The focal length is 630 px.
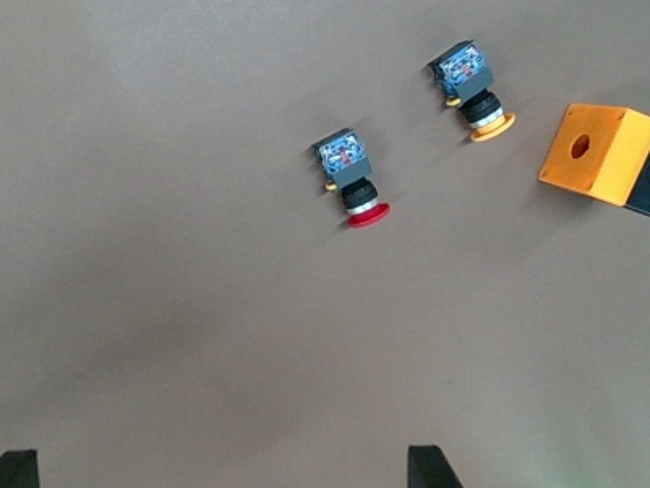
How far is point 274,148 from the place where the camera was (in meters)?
0.52

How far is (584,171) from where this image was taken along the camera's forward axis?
0.53 m

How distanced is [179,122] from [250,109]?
5.9 cm

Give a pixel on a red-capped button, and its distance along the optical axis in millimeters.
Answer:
[352, 179], 510 millimeters

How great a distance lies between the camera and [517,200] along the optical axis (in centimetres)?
58.2

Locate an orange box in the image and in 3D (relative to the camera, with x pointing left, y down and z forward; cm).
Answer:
(611, 156), at (-22.1, -6.8, 50.7)

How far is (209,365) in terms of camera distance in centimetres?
55.7

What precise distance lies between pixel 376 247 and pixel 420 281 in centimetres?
5.5

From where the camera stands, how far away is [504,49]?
1.773 ft

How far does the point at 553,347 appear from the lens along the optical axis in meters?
0.64

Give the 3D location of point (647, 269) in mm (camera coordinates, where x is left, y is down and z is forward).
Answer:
(-309, 25, 634)

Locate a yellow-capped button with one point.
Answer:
[470,91]

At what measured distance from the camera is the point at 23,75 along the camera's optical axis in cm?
45.7

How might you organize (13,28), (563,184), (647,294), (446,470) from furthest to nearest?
1. (647,294)
2. (563,184)
3. (13,28)
4. (446,470)

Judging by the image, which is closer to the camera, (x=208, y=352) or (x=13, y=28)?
(x=13, y=28)

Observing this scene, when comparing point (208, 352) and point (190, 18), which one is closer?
point (190, 18)

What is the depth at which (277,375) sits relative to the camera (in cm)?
57.6

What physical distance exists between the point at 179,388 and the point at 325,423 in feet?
0.47

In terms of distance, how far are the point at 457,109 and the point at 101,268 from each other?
1.085 feet

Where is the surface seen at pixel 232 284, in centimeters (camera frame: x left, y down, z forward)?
(8.1, 3.5, 54.2)
